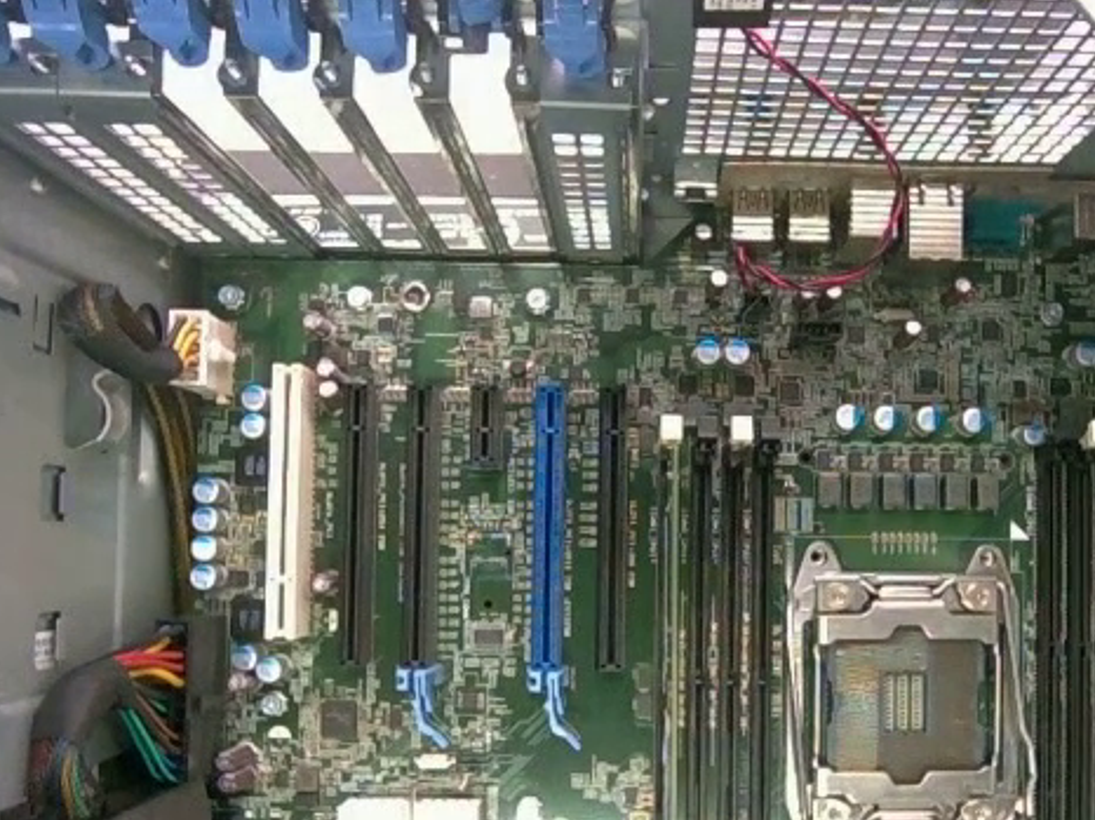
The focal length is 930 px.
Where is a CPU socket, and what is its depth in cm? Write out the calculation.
Location: (905, 731)
Endpoints: (788, 702), (1020, 702)
Span in the image = 1020 - 788 = 232 px
Actual span ~ 7.8 cm
Distance = focal length * actual span / span in the image = 930 * 7.8 / 232 = 31.3 cm
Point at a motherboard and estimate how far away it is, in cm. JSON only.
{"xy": [602, 558], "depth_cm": 30.5}
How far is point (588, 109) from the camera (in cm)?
20.2
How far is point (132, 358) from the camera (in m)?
0.249
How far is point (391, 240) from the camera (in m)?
0.294
